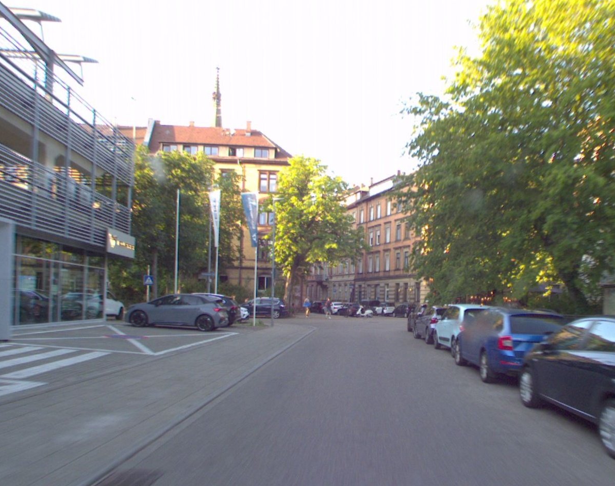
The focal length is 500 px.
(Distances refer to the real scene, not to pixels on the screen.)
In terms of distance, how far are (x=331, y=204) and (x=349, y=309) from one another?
437 inches

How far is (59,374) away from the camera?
31.1ft

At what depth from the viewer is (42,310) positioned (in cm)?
1911

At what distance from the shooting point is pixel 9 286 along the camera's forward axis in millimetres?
13413

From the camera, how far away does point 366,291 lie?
6743 cm

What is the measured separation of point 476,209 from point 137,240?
59.6ft

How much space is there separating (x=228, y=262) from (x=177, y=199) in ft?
55.8

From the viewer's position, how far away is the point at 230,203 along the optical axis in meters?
42.5

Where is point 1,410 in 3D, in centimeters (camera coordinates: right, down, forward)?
(-394, 218, 671)

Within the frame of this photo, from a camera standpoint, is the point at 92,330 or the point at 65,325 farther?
the point at 65,325

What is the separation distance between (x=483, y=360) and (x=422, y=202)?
8.88m

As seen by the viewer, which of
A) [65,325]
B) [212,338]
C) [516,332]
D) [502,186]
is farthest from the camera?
[65,325]

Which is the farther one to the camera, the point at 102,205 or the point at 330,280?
the point at 330,280

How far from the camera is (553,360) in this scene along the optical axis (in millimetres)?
6303

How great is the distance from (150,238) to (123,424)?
2340 cm

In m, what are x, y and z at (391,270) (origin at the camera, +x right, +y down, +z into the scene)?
(10.66, 3.45, 61.49)

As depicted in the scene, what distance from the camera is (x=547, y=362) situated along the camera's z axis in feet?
21.3

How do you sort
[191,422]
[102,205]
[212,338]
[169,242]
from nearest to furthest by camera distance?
[191,422]
[212,338]
[102,205]
[169,242]

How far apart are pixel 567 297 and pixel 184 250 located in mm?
21501

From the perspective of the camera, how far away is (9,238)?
13.5 m

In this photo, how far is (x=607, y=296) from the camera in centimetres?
1415

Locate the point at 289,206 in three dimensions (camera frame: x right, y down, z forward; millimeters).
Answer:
(-1204, -2693, 40957)

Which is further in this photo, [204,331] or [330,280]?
[330,280]
